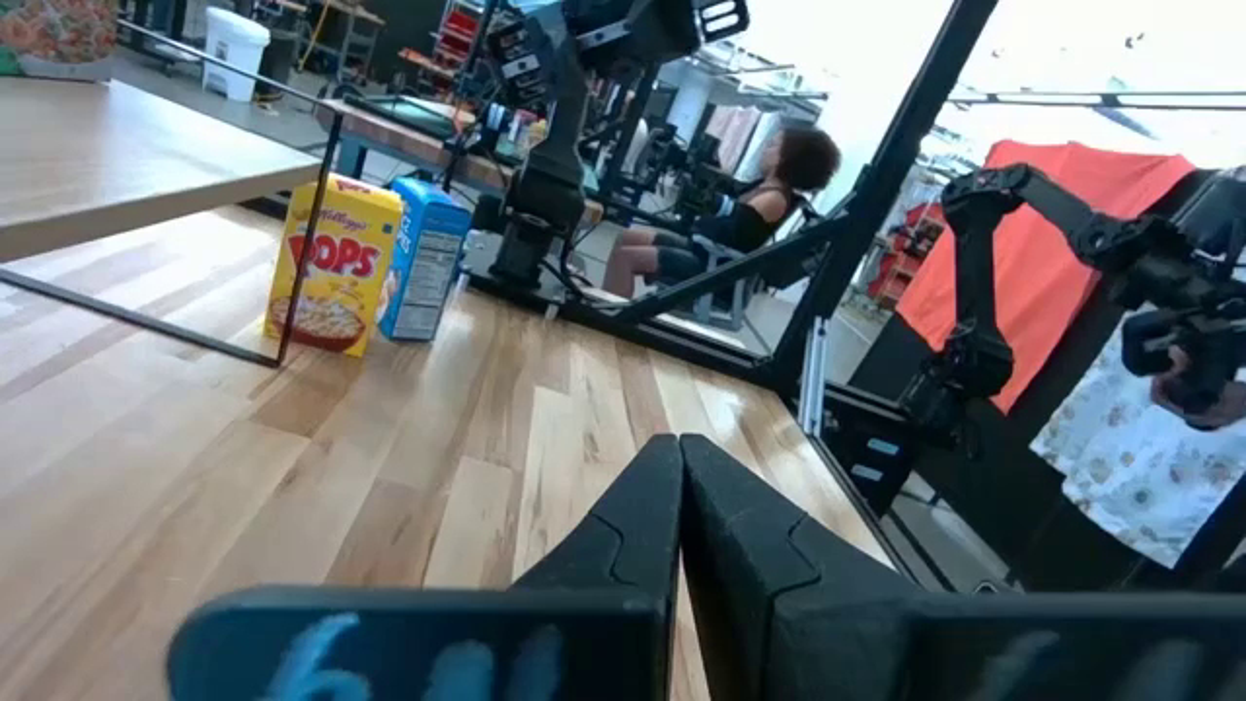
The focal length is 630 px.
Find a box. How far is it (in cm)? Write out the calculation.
Position in the image: (435, 224)
Edge pixels: (417, 340), (434, 187)
Size in the image = √((434 - 417)² + (340 - 187)²) = 154 px
Real size ≈ 13.0 cm
Distance = focal length · real size / size in the image = 630 · 13.0 / 154 = 53.2 cm
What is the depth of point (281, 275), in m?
0.45
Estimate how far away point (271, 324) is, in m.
0.47
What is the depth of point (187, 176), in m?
0.27
